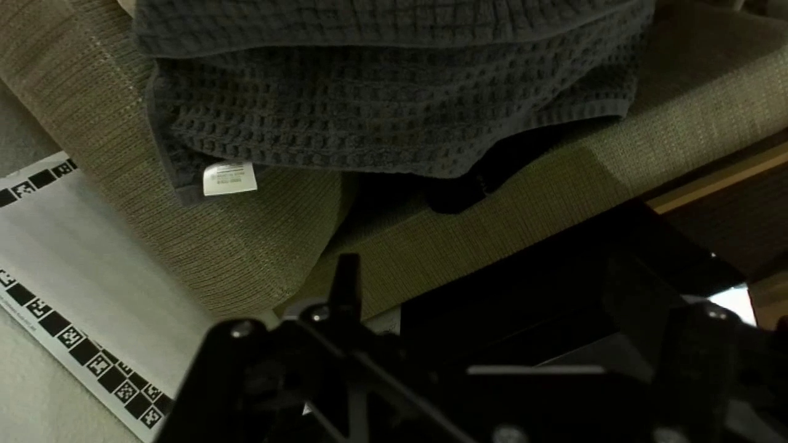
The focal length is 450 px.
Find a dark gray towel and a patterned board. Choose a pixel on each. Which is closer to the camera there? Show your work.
Dark gray towel: at (369, 117), depth ~ 33.4 cm
Patterned board: at (93, 258), depth ~ 43.2 cm
Comparison: 33.4 < 43.2
Answer: dark gray towel
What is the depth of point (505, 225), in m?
0.557
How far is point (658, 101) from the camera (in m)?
0.503
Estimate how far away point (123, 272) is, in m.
0.448
